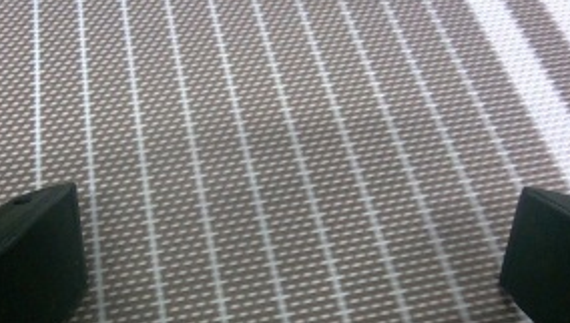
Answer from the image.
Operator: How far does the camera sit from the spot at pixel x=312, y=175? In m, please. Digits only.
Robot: 0.11
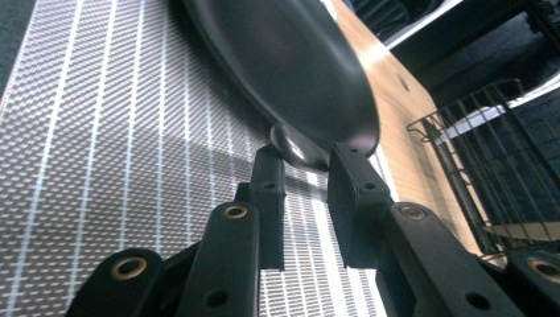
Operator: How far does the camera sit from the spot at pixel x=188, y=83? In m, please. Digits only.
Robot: 0.15
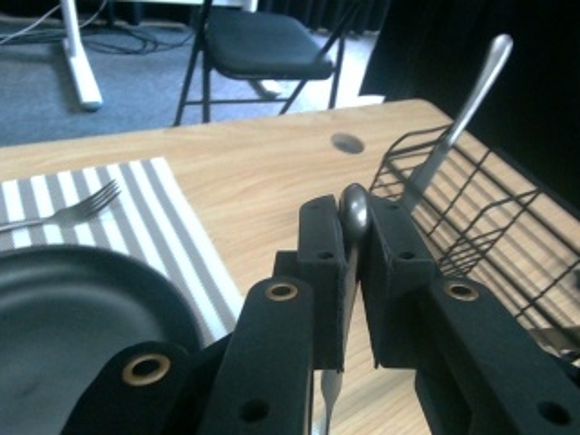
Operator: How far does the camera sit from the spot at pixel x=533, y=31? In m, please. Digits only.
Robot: 1.22
